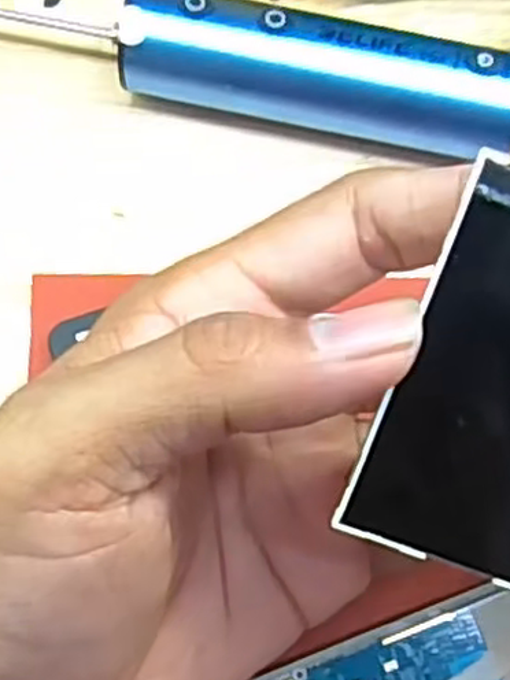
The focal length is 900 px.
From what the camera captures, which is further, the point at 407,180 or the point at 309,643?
the point at 309,643

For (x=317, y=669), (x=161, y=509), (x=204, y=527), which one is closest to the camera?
(x=161, y=509)

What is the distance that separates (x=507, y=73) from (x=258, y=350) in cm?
14.8

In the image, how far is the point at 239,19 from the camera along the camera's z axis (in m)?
0.253

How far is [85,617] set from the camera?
142 millimetres

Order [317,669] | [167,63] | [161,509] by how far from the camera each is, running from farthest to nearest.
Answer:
[167,63], [317,669], [161,509]

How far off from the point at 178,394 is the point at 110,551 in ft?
0.091

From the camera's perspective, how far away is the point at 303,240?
163 millimetres

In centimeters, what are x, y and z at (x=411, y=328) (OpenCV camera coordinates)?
(2.4, -0.1, 13.9)

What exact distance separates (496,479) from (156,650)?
0.244ft

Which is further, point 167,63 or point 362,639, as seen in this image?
point 167,63

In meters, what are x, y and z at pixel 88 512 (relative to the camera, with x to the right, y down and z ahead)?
(-0.026, 0.027, 0.137)

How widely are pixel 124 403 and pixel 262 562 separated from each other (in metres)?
0.061

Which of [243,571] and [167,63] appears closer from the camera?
[243,571]

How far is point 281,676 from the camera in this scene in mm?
222

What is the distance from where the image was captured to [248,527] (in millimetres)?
179

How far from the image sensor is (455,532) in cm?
14.6

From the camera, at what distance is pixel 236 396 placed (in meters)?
0.136

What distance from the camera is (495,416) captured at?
0.146m

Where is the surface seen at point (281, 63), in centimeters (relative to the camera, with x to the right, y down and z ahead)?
(0.7, -7.3, 25.2)

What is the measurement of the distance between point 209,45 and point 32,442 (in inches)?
5.90

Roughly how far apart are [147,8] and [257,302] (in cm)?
12.4

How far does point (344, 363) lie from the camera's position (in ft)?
0.449
